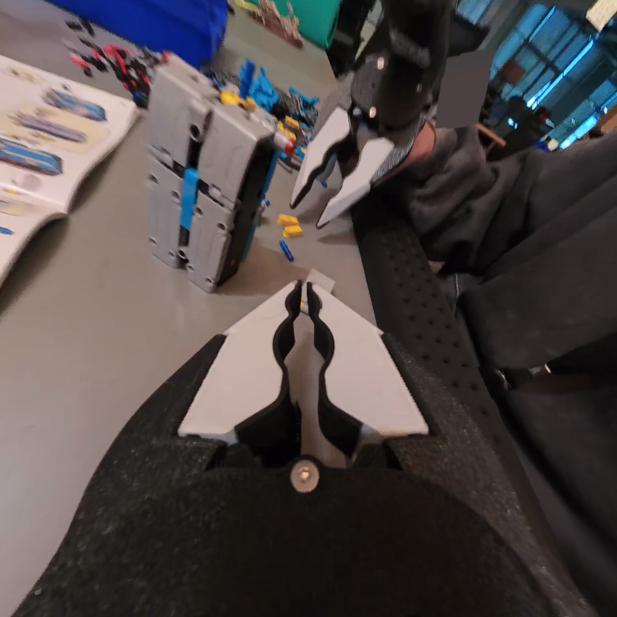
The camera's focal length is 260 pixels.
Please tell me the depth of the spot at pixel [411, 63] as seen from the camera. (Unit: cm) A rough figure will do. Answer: 23 cm or so.
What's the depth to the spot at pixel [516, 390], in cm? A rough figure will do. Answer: Roughly 26 cm from the viewpoint.
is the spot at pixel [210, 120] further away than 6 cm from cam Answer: Yes.
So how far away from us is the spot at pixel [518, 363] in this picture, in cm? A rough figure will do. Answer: About 27 cm.
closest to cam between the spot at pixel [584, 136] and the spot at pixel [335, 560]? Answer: The spot at pixel [335, 560] is nearer.
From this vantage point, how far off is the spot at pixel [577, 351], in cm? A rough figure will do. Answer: Depth: 23 cm.
